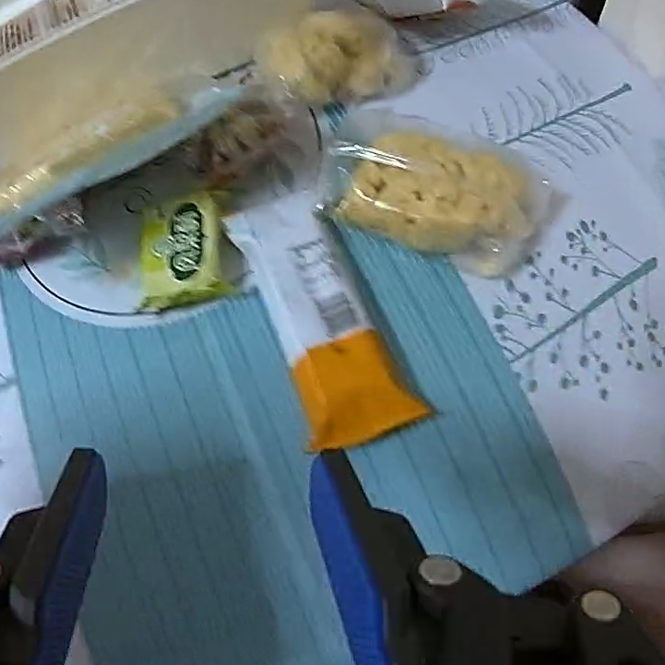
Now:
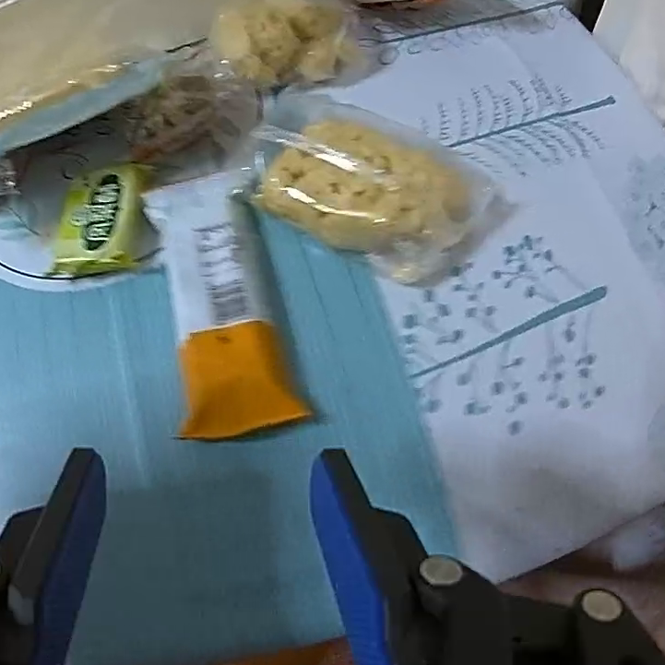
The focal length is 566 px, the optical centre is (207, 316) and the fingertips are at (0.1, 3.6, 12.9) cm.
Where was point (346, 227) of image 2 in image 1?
[434, 231]
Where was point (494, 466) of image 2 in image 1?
[593, 432]
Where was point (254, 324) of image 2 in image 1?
[365, 332]
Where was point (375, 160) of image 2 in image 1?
[448, 166]
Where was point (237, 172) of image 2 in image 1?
[320, 188]
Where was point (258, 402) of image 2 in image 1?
[380, 406]
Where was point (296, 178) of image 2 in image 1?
[379, 189]
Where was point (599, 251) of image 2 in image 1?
[644, 226]
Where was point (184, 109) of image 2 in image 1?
[256, 132]
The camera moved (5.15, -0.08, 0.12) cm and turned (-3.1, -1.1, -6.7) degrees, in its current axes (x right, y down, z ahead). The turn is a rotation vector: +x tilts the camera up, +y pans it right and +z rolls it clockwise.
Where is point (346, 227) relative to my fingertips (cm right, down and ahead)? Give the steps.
In image 1: (434, 231)
Lens distortion: too large to triangulate
Depth ≈ 23.0 cm
Right of the camera ≈ 5.8 cm
Down from the camera ≈ -3.7 cm
From the fingertips = (right, down, depth) - fingertips = (5.8, -3.7, 23.0) - (0.1, 3.6, 12.9) = (5.7, -7.3, 10.1) cm
Is that point where the fingertips would close? no
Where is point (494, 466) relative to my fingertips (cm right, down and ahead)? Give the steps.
In image 1: (593, 432)
Lens distortion: too large to triangulate
Depth ≈ 20.1 cm
Right of the camera ≈ 11.6 cm
Down from the camera ≈ 6.0 cm
From the fingertips = (right, down, depth) - fingertips = (11.6, 6.0, 20.1) - (0.1, 3.6, 12.9) = (11.5, 2.4, 7.2) cm
Is that point where the fingertips would close? no
